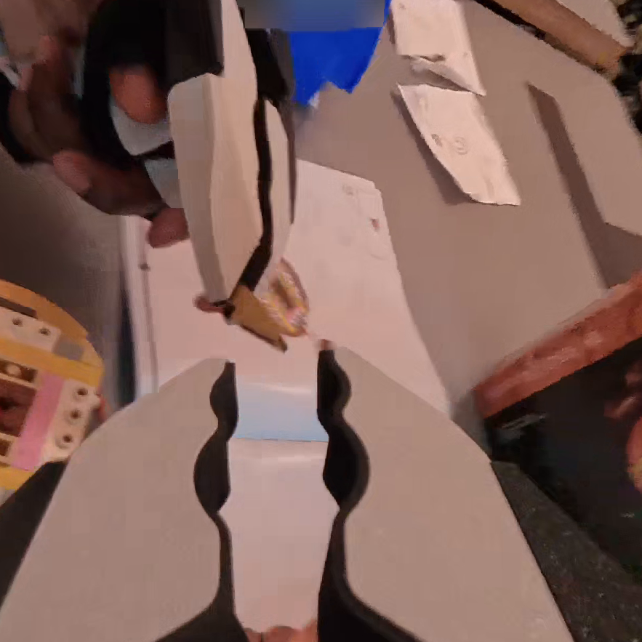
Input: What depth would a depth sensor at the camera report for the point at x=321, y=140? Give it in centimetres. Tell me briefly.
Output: Depth: 42.4 cm.
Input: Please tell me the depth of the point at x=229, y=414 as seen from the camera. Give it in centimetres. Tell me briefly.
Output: Approximately 12.2 cm.
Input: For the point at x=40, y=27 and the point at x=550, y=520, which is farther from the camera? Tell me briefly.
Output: It's the point at x=40, y=27.
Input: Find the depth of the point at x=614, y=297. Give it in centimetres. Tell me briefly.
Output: Looks like 32.2 cm.
